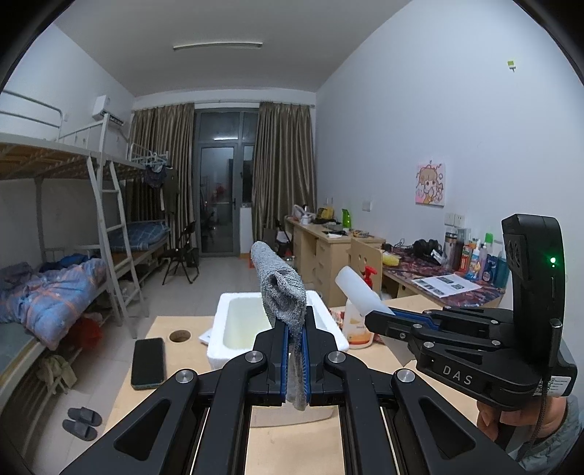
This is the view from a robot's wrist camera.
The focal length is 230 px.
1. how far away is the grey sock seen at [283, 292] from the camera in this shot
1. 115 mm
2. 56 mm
1
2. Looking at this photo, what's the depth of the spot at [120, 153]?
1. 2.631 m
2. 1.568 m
1
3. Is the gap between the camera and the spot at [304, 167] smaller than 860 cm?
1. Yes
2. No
1
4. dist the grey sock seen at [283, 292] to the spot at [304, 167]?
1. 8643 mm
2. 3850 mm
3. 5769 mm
2
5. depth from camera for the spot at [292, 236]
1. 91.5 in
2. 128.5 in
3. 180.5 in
2
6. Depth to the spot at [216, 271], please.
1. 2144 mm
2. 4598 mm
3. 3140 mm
3
